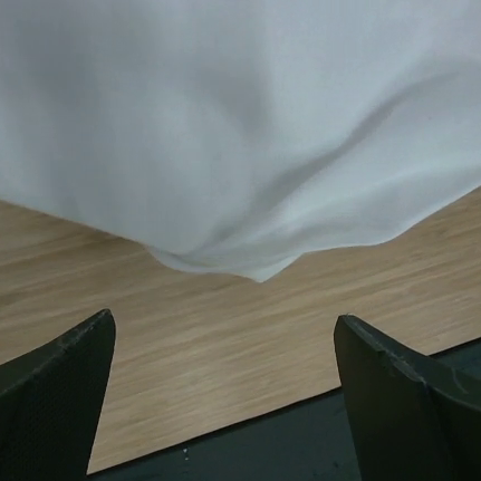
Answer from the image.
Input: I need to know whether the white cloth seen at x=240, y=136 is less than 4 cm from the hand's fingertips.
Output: No
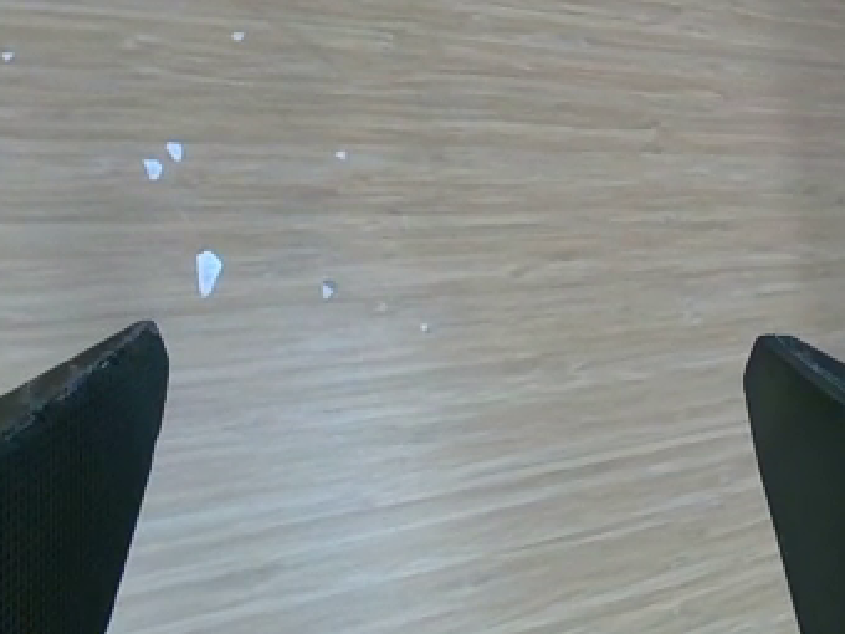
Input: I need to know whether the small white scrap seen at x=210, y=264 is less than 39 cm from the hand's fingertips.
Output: Yes
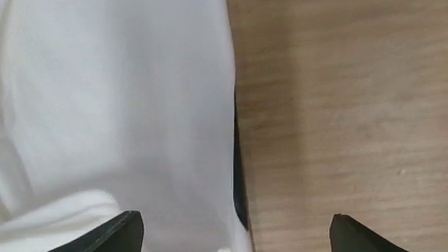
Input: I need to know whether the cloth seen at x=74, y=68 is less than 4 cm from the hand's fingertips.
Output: No
